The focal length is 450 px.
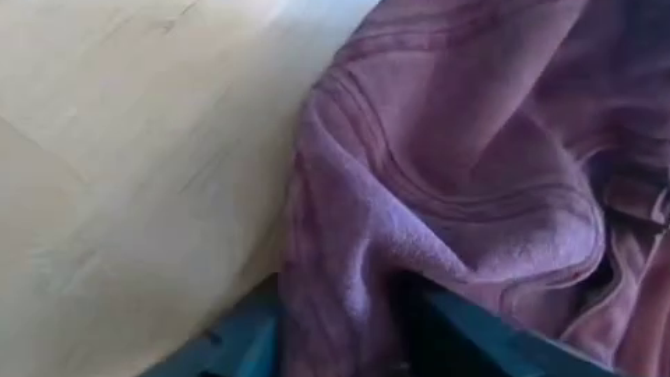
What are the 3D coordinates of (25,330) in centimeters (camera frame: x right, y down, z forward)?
(-6.6, 3.0, 9.1)

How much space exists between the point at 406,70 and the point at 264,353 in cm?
9.3

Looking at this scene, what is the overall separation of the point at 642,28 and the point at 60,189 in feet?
0.553

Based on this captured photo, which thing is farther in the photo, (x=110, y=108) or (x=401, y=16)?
(x=401, y=16)

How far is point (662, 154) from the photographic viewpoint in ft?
0.483

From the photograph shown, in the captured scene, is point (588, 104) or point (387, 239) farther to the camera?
point (588, 104)

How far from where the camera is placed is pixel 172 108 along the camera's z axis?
121 mm

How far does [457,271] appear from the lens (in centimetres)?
10.2

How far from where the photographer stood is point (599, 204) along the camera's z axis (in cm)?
15.2

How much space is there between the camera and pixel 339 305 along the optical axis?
0.093 metres

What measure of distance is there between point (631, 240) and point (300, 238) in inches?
4.54

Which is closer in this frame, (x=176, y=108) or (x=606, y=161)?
(x=176, y=108)

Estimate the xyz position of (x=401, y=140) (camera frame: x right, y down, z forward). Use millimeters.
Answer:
(18, -13, 129)

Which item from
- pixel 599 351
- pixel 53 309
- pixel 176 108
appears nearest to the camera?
pixel 53 309

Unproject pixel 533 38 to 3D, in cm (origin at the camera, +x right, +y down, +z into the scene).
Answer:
(5.7, -4.3, 13.6)

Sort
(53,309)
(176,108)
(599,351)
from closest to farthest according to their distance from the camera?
(53,309), (176,108), (599,351)

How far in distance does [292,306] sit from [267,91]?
0.224ft

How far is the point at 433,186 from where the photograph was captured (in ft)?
0.419

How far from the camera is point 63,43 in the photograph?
11.3 centimetres

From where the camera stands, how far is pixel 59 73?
110 mm

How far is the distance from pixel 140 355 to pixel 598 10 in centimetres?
15.9

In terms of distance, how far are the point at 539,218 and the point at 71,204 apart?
11.5cm

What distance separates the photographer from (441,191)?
127mm
